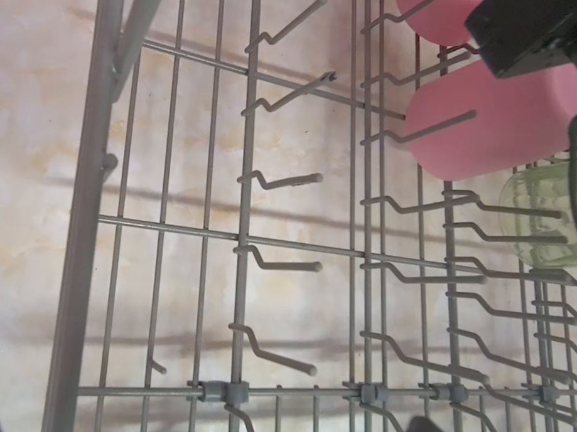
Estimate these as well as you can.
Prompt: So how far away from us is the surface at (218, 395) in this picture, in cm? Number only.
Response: 24.4

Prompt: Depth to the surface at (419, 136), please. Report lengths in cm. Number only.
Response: 33.7

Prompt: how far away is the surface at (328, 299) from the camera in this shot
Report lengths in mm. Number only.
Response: 333

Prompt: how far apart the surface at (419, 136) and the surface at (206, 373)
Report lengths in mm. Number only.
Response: 221

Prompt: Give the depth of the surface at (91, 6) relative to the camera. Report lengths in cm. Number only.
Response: 26.3

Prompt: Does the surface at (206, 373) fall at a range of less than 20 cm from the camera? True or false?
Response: false

